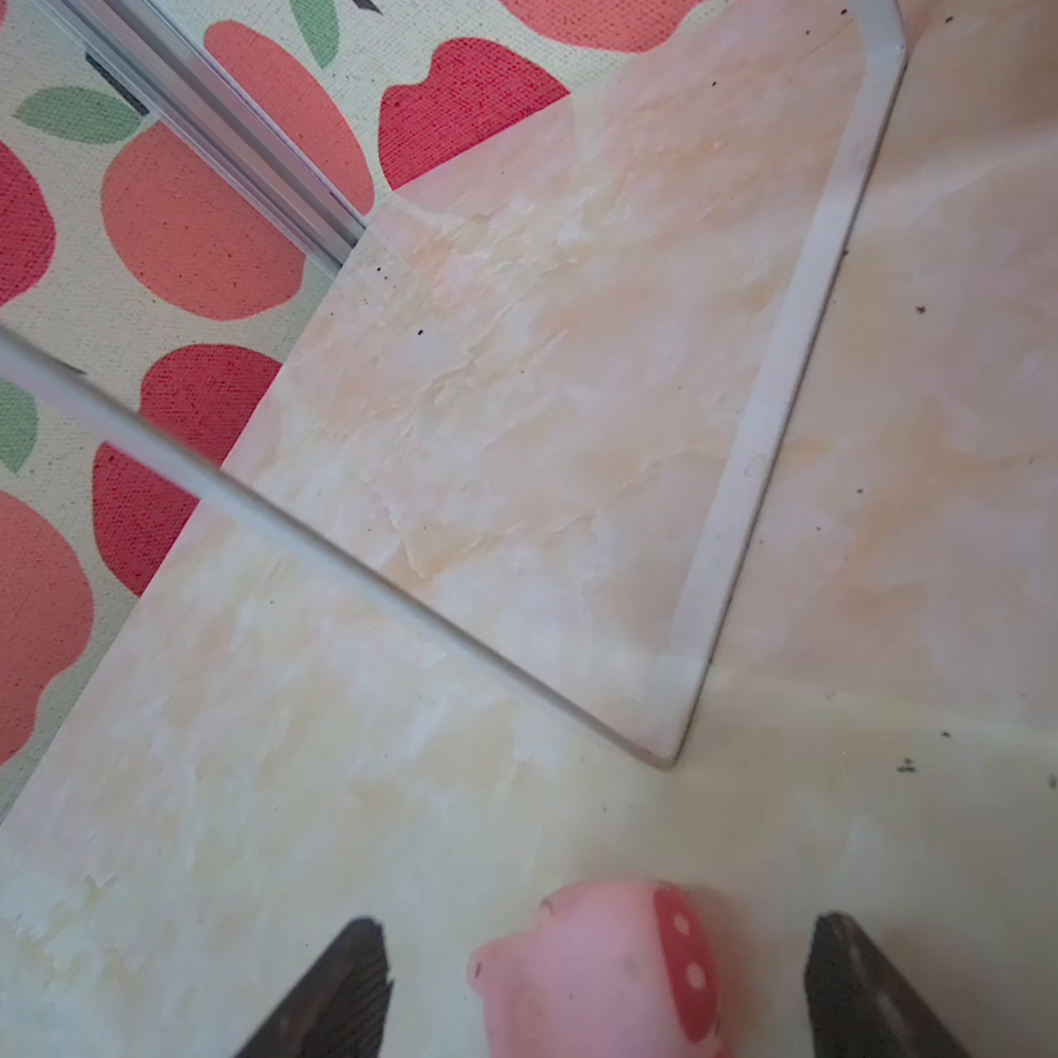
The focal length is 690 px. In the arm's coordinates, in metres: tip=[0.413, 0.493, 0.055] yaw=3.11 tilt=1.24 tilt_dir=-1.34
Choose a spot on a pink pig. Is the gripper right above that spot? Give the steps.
Pink pig: pixel (602, 1021)
Going straight down, the gripper lands at: (607, 958)
Offset right in the picture ~ -0.002 m
Offset up in the picture ~ -0.007 m
Picture right, in the arm's axes = (cos(yaw), sin(yaw)) = (cos(3.11), sin(3.11)) = (-1.000, 0.032)
Picture up, in the arm's axes = (-sin(yaw), cos(yaw)) = (-0.032, -1.000)
Move = offset right * picture right + offset up * picture up = -0.002 * (-1.000, 0.032) + (-0.007) * (-0.032, -1.000) = (0.002, 0.007) m
New position = tip + move = (0.413, 0.493) + (0.002, 0.007) = (0.415, 0.500) m
Distance to move = sqrt(0.002**2 + 0.007**2) = 0.007 m
Lined up (within 0.02 m)? 0.007 < 0.02, so yes
